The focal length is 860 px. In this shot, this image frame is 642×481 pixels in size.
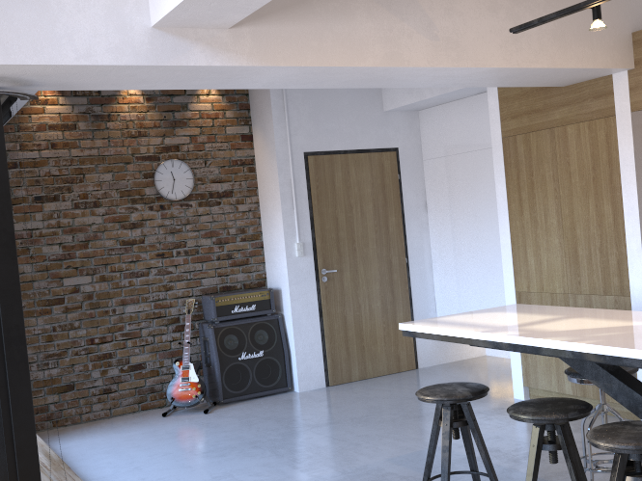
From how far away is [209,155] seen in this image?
775cm

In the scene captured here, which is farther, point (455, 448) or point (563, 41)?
point (455, 448)

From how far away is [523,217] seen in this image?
6.25m

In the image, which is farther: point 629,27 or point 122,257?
point 122,257

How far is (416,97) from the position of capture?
7575 millimetres

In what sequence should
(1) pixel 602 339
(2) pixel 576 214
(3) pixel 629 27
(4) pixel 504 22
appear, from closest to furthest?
(1) pixel 602 339 < (4) pixel 504 22 < (3) pixel 629 27 < (2) pixel 576 214

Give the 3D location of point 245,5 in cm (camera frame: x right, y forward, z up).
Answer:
(-31, 360, 98)

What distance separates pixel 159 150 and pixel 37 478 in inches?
157

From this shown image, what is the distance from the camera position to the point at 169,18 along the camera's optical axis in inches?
146

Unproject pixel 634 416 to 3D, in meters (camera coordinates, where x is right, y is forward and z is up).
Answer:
(2.06, 5.55, -1.16)

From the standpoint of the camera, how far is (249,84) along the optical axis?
4.55 metres

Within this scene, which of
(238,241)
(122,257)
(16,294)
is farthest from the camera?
(238,241)

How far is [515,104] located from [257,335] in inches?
119

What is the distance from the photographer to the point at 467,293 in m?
7.82

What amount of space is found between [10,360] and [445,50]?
269cm

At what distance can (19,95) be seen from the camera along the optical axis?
394 cm

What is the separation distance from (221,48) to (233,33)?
97 millimetres

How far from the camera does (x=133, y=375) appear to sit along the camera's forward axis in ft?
24.2

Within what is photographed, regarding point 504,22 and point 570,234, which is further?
point 570,234

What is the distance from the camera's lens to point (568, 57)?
16.3 feet

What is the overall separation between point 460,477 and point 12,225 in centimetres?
271

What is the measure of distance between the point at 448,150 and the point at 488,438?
10.5ft

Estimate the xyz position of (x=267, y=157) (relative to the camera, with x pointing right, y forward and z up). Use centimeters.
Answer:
(-48, 770, 74)
